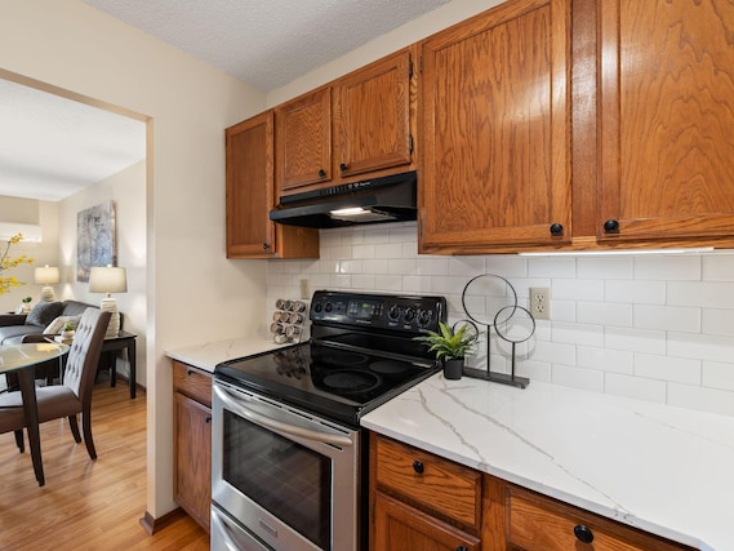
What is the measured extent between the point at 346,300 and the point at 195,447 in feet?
3.34

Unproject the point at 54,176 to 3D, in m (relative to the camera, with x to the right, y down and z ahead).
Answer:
(-3.82, -1.21, 4.22)

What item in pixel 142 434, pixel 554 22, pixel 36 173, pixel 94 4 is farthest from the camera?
pixel 36 173

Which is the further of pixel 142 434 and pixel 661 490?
pixel 142 434

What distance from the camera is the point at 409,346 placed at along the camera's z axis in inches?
63.6

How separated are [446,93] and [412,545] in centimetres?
140

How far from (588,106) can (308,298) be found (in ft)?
5.25

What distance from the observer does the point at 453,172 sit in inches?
47.9

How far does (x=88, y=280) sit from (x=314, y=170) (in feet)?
15.6

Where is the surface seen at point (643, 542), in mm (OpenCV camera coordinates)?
(514, 498, 672)

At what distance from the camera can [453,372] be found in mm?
1362

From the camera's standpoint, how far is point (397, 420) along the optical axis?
1.02 m

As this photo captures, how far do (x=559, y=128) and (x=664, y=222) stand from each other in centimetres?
37

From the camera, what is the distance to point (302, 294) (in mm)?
2139

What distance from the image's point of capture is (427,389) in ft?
4.18

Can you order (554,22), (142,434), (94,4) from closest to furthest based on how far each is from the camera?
1. (554,22)
2. (94,4)
3. (142,434)

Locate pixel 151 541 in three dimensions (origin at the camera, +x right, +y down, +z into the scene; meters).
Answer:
(-1.06, 1.30, 1.71)

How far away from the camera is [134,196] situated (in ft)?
12.3

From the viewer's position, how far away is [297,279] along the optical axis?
2.19 metres

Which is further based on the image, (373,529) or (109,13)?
(109,13)

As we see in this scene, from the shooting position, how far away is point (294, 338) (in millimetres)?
2004

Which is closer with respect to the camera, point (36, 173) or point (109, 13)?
point (109, 13)

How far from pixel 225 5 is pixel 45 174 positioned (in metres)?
4.19
